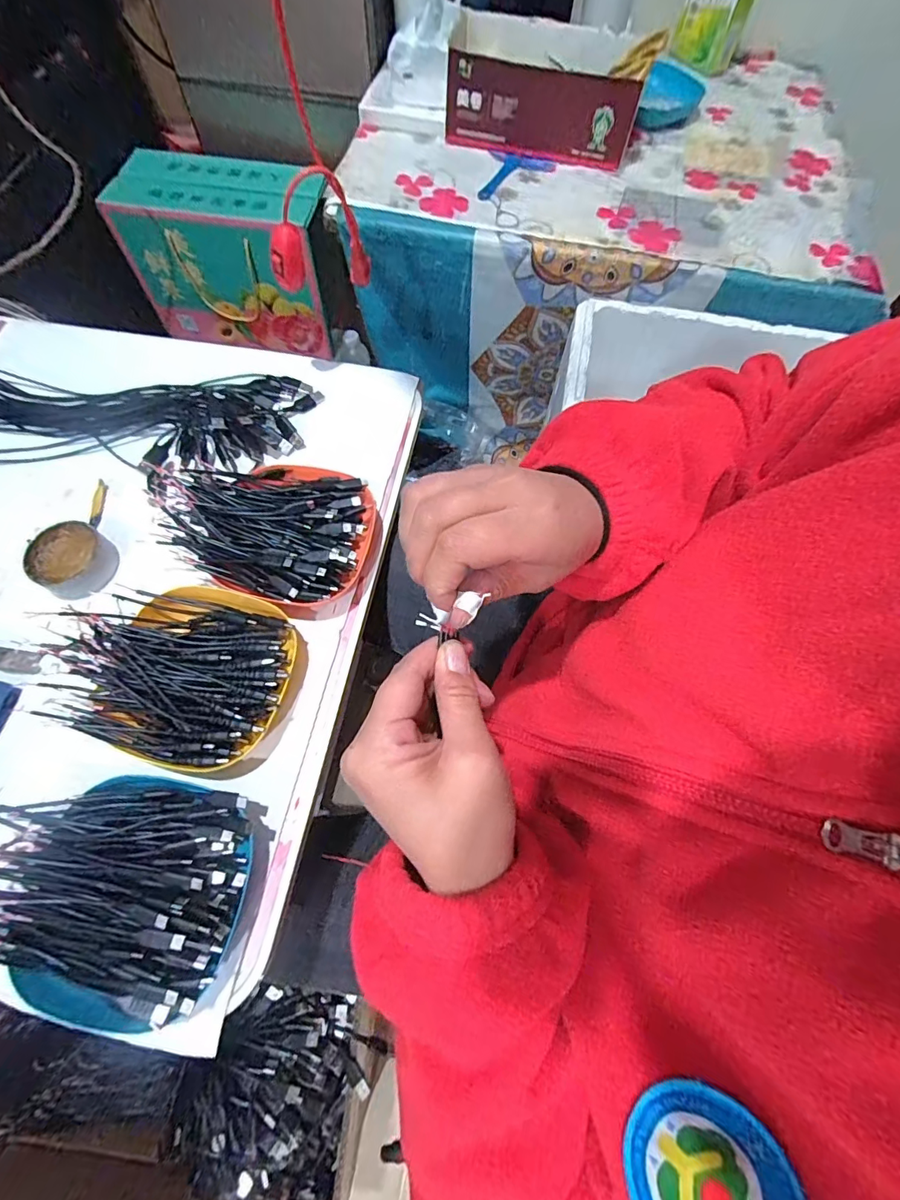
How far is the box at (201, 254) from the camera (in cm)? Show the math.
Opposite edges: (98, 197), (322, 195)
Real span ~ 40.2 cm
Apparent span = sqrt((322 - 98)**2 + (197 - 195)**2) = 224 px
Focal length ~ 480 px
Depth = focal length * real span / apparent span = 480 * 40.2 / 224 = 86.1 cm
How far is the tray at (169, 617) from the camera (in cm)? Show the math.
Opposite edges: (234, 593), (183, 774)
Real span ~ 15.0 cm
Apparent span = sqrt((234 - 183)**2 + (774 - 593)**2) = 188 px
Depth = focal length * real span / apparent span = 480 * 15.0 / 188 = 38.3 cm
